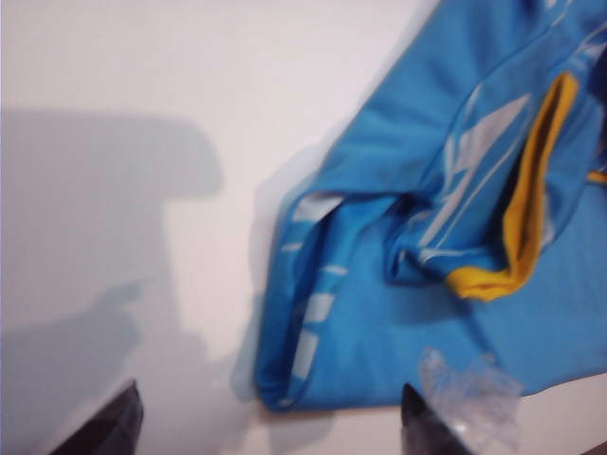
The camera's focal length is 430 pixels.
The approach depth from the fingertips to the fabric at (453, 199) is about 120 mm.
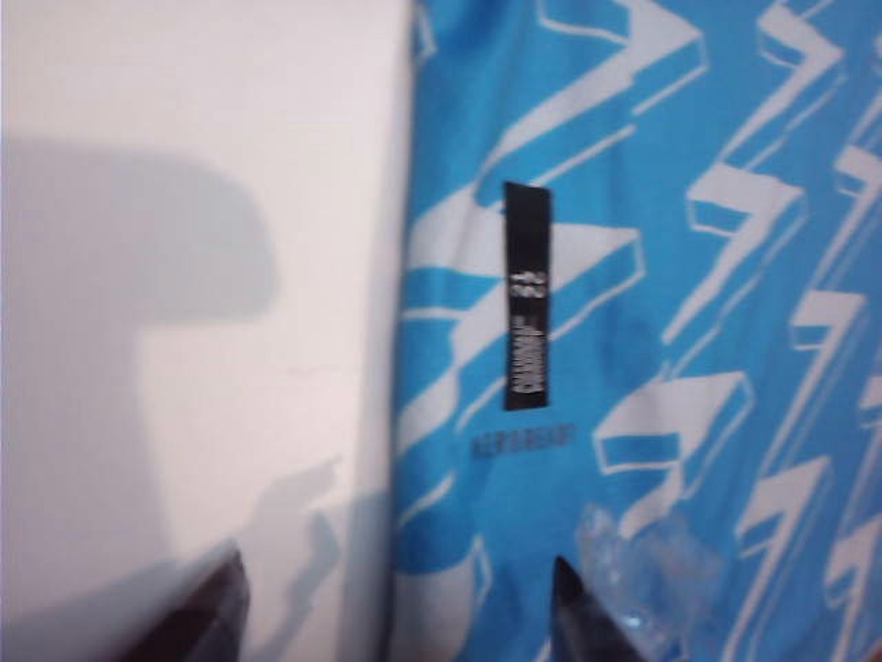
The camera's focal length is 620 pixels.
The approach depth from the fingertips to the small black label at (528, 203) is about 83 mm.
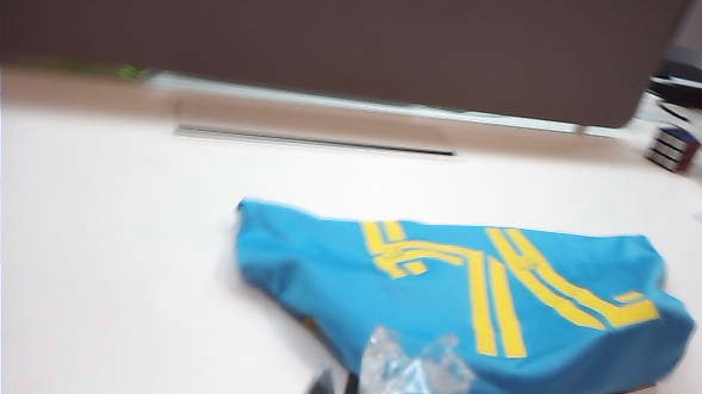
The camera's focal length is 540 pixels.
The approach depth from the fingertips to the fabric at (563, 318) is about 263 mm.
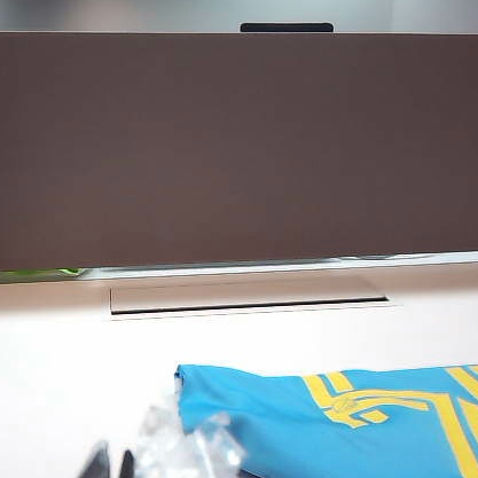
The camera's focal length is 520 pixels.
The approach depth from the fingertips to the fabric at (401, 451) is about 198 mm.
